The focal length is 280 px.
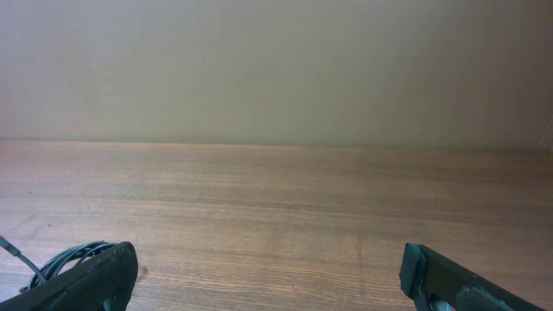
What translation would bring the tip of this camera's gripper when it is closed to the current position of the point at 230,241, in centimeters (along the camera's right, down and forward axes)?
(-5.6, 7.7, 26.8)

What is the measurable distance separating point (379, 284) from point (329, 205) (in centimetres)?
14.6

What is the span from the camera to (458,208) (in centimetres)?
40.9

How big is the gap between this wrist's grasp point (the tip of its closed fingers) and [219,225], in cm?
31.2

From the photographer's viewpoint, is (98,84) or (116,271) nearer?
(116,271)

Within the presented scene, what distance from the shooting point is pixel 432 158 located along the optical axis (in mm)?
553

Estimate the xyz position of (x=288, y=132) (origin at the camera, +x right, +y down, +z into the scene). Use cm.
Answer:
(3.2, -5.0, 62.8)

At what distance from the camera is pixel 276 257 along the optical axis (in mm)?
336

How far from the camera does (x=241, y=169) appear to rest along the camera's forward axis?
535 millimetres

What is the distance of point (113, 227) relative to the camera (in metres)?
0.391

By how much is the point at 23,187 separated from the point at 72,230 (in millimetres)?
203

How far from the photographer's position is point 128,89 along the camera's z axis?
24.57 inches

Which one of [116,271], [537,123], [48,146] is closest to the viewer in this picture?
[116,271]

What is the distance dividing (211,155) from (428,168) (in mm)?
427

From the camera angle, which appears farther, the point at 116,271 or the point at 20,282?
the point at 20,282

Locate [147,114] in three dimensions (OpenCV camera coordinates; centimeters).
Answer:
(-29.3, -9.4, 64.6)

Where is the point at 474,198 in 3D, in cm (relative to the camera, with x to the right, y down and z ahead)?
(31.3, 6.7, 43.1)

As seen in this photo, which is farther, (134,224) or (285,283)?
(134,224)

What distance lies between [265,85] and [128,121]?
34.2 centimetres

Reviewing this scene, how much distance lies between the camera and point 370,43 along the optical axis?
0.528 meters

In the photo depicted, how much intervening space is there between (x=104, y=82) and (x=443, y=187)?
71.4cm

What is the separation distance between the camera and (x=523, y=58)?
51.0 cm

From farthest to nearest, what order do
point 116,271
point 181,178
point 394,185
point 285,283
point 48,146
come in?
point 48,146 → point 181,178 → point 394,185 → point 285,283 → point 116,271

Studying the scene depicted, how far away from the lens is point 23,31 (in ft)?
1.940

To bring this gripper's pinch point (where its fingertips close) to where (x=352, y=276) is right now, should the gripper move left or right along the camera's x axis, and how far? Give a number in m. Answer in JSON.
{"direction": "right", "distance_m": 0.087}

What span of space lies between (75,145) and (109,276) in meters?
0.725

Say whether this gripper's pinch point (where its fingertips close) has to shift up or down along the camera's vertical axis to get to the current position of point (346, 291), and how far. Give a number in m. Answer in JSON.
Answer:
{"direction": "down", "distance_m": 0.108}
